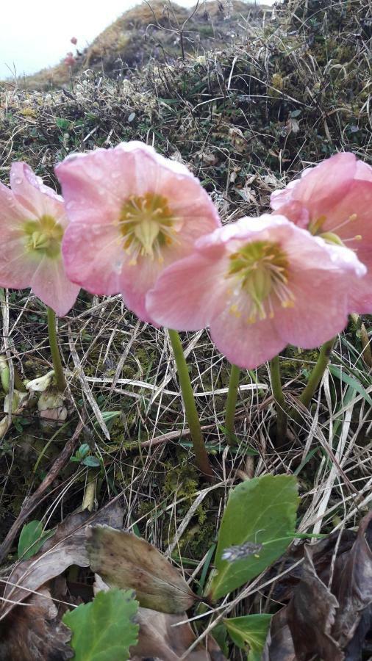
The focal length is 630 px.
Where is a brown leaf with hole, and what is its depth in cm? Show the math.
Position in the image: (138, 570)
Edges: (87, 533), (190, 607)
Size in pixels = √((190 - 87)² + (607 - 533)²) = 127 px
Actual size ≈ 4.3 cm
Distance from the camera = focal length · actual size / size in pixels = 630 · 4.3 / 127 = 21.3 cm
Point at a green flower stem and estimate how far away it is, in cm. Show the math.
Position in the image: (190, 406)
Edges: (173, 331), (209, 479)
Size in pixels = √((209 - 173)² + (479 - 331)²) = 152 px
Actual size ≈ 5.9 cm
Distance from the camera = focal length · actual size / size in pixels = 630 · 5.9 / 152 = 24.5 cm
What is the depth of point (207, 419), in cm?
29.0
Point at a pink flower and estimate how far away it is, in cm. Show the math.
Position in the image: (258, 289)
Edges: (146, 298), (362, 275)
Size in pixels = √((362 - 146)² + (298 - 275)²) = 217 px
Actual size ≈ 7.2 cm
Distance from the camera = focal length · actual size / size in pixels = 630 · 7.2 / 217 = 20.9 cm
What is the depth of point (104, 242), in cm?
21.8
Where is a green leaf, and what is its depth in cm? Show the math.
Position in the image: (255, 529)
Edges: (217, 598), (283, 475)
Size in pixels = √((283 - 217)² + (598 - 475)²) = 140 px
Actual size ≈ 4.8 cm
Distance from the camera = focal length · actual size / size in pixels = 630 · 4.8 / 140 = 21.6 cm
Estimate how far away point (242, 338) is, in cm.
21.9
